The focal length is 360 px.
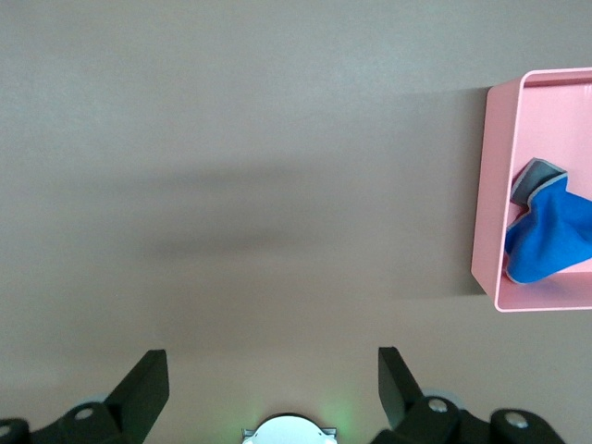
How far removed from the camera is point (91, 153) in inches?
21.99

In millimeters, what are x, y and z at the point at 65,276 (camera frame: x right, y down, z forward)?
(-410, 93, 624)

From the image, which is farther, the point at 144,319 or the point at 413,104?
the point at 144,319

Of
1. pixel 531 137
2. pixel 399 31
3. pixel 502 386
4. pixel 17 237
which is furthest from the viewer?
pixel 502 386

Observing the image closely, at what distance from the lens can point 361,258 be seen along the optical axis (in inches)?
23.49

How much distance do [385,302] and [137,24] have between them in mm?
577

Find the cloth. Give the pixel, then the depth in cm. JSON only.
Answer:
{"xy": [550, 236], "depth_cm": 50.4}

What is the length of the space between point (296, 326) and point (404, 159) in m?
0.34

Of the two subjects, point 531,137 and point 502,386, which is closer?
point 531,137

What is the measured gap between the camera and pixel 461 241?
58.4 cm

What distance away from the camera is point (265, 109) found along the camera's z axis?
0.53 meters

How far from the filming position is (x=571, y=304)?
1.668ft

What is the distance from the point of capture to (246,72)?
0.52m

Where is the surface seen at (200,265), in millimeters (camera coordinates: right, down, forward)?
(-167, 71, 609)

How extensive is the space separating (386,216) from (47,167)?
54.8cm

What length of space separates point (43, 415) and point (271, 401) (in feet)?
1.53

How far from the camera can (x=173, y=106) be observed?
1.753 feet

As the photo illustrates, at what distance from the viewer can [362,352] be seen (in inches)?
25.62
